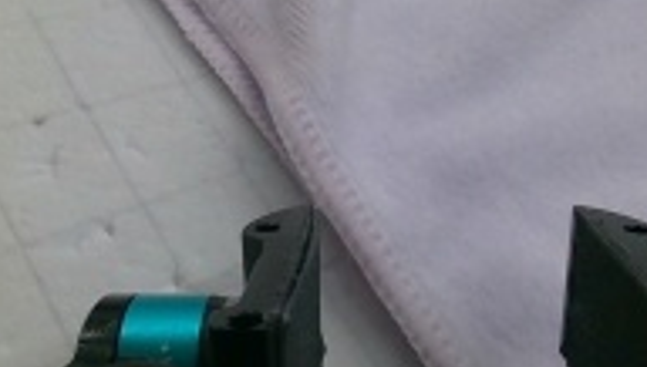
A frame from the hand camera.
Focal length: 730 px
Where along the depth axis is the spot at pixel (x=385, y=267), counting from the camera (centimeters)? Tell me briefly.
The spot at pixel (x=385, y=267) appears at a camera distance of 10.8 cm.

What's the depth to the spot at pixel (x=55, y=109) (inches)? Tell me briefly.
The distance between the lens and the spot at pixel (x=55, y=109) is 5.3 in.

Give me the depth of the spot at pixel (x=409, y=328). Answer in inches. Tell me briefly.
From the viewpoint of this photo, the spot at pixel (x=409, y=328) is 4.4 in away.

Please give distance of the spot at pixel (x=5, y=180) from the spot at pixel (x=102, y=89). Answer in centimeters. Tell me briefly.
Between the spot at pixel (x=5, y=180) and the spot at pixel (x=102, y=89), the distance is 2.7 cm.

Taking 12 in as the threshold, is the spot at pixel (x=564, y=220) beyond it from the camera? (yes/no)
no

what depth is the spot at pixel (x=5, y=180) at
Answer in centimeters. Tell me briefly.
The distance between the lens and the spot at pixel (x=5, y=180) is 12.4 cm.

